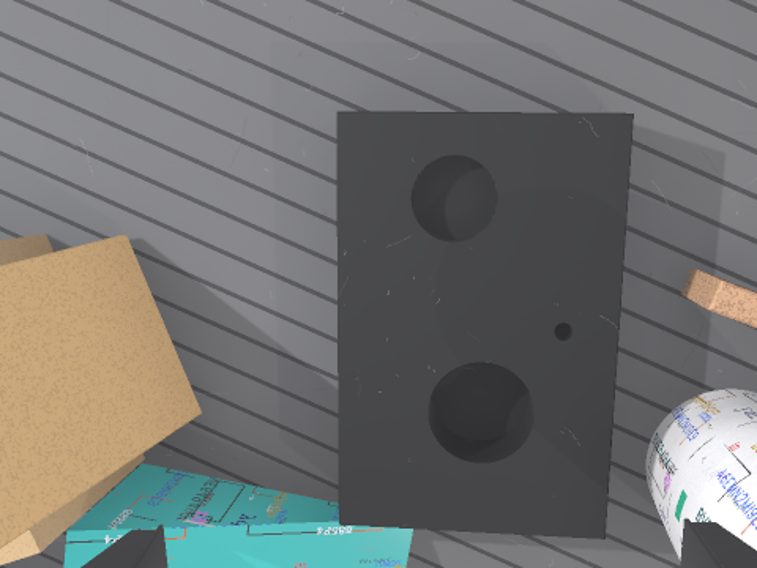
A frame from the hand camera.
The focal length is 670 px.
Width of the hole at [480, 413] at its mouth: 3.4 centimeters
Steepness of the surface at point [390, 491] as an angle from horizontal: 0°
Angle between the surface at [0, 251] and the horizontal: 90°
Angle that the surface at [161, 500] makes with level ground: 90°
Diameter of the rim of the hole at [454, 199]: 2.7 centimeters
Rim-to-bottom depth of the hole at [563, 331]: 0.7 centimeters
